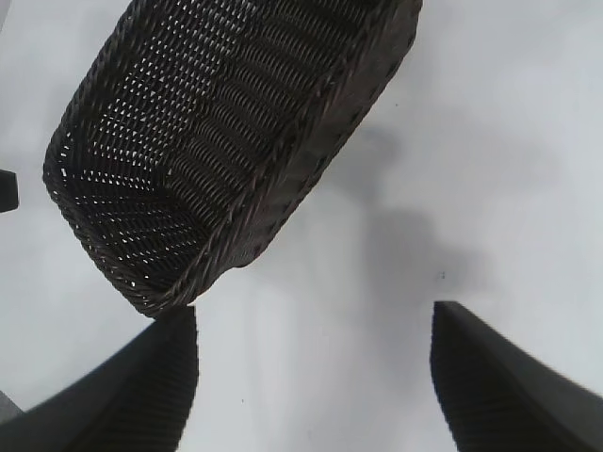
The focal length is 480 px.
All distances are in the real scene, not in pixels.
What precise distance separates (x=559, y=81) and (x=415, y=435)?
0.232m

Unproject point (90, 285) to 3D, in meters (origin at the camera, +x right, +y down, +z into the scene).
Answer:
(-0.195, 0.064, 0.444)

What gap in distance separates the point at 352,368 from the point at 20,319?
346mm

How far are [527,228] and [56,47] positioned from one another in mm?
544

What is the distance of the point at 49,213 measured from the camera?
0.496 m

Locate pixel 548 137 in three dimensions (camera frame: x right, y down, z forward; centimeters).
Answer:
(14.7, -4.8, 29.5)

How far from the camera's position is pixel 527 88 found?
30.8 cm

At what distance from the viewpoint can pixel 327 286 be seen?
1.107ft

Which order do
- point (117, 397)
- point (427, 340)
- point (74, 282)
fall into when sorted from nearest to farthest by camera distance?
point (117, 397)
point (427, 340)
point (74, 282)

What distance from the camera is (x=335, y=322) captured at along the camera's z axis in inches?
12.94

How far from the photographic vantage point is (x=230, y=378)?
0.353 meters

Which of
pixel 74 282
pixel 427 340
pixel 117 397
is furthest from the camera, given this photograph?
pixel 74 282

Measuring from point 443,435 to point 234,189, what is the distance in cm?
21.4

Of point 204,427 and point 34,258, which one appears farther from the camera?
point 34,258

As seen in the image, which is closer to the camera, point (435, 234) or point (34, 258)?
point (435, 234)

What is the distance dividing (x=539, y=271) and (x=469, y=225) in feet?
0.156

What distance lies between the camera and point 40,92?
558 mm

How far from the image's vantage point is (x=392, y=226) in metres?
0.327

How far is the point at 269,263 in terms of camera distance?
0.363 meters

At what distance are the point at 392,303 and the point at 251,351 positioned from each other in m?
0.110

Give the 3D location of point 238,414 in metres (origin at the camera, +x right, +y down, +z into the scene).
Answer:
(-0.046, 0.141, 0.343)

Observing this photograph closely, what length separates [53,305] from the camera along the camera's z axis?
1.505 feet
